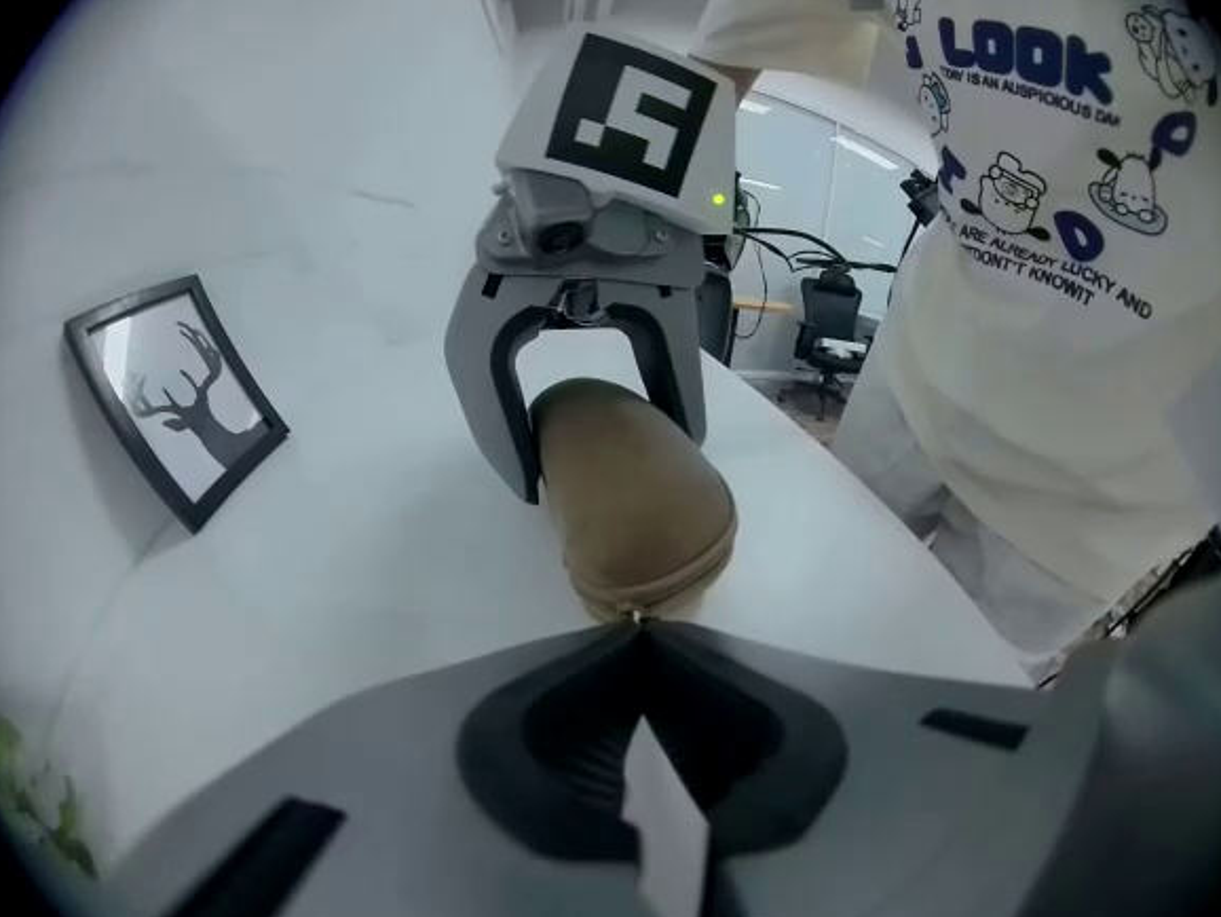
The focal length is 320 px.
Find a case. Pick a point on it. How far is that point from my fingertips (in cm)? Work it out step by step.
Where the fingertips would meet: at (659, 614), depth ≈ 11.0 cm
Case: at (630, 497), depth ≈ 10.9 cm
Ahead = object depth − fingertip depth = 10.9 − 11.0 = -0.1 cm
Right of the fingertips ≈ -1.1 cm
Down from the fingertips ≈ -4.3 cm
Straight-line distance = √(ahead² + right² + down²) = √((-0.1)² + (-1.1)² + (-4.3)²) = 4.4 cm
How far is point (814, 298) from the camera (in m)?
2.19
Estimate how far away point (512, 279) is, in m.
0.12
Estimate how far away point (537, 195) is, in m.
0.09
